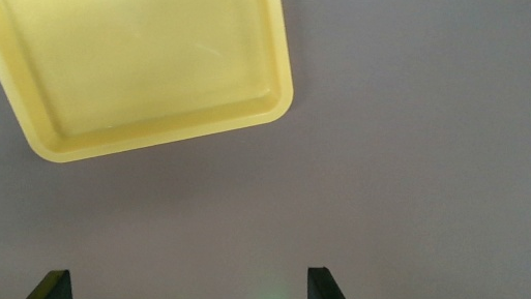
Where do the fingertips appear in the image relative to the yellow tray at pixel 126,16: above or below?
Below.
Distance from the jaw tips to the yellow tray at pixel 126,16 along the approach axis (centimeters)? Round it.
Approx. 32 centimeters.
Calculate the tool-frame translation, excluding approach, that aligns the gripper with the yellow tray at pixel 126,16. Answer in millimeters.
Left: 90 millimeters / up: 156 millimeters.
